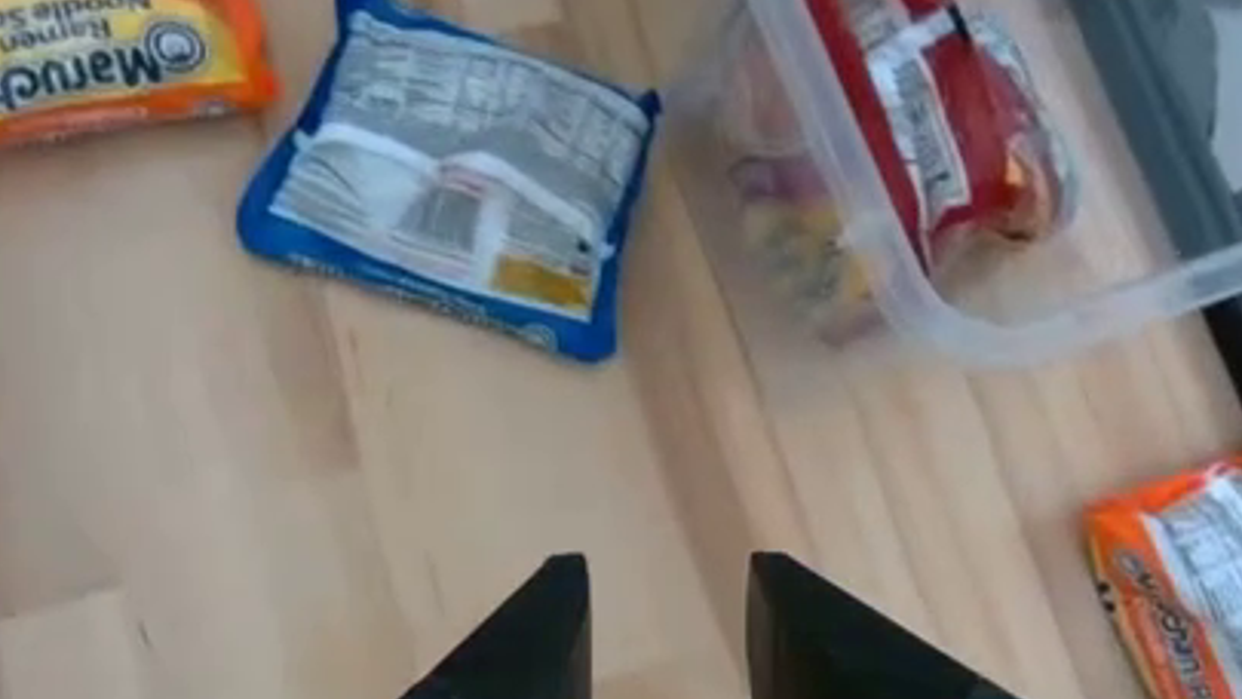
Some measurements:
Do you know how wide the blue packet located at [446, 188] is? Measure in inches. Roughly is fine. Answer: around 5 in
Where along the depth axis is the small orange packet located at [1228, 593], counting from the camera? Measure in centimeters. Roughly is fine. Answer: around 39 cm
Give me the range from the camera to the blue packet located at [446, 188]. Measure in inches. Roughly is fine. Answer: around 15 in
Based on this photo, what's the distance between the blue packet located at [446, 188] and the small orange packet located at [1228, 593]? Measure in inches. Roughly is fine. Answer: around 14 in
